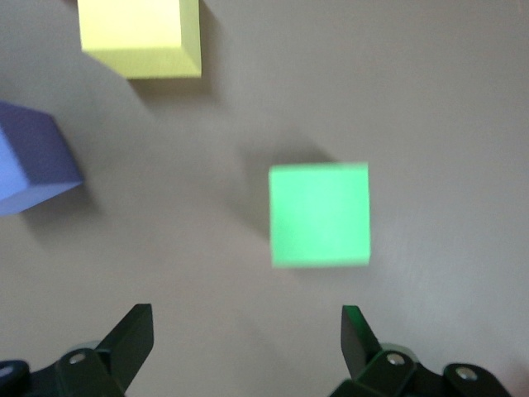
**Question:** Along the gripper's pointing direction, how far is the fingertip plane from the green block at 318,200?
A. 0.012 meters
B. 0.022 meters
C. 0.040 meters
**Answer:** C

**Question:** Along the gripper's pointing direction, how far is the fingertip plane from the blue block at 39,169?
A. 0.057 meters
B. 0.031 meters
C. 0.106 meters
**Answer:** A

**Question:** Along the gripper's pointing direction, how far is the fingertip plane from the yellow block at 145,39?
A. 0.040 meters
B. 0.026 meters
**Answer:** A

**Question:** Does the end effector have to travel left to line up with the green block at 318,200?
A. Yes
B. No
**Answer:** B

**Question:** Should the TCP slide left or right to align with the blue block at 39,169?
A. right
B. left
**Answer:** B

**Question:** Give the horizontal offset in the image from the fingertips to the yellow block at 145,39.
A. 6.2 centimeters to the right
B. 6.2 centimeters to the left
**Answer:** B

